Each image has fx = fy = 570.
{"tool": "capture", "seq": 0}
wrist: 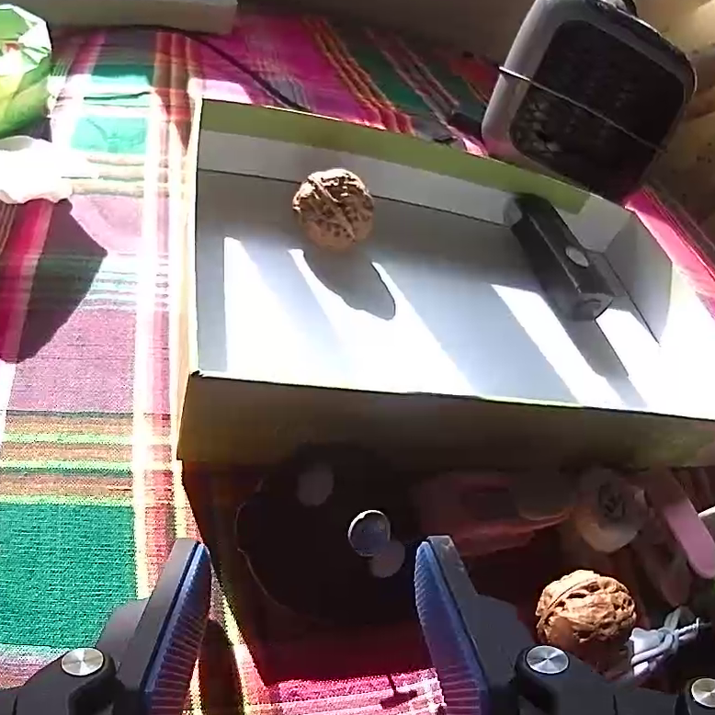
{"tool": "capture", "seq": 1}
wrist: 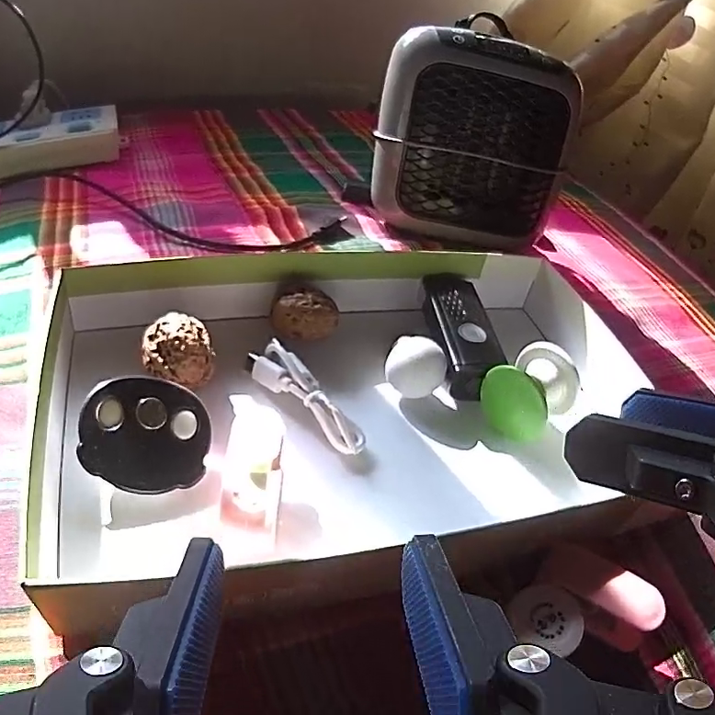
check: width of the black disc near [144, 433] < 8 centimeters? yes
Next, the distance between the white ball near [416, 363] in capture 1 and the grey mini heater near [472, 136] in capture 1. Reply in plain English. About 15.7 centimeters.
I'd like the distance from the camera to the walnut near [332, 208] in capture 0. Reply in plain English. Depth: 19.7 centimeters.
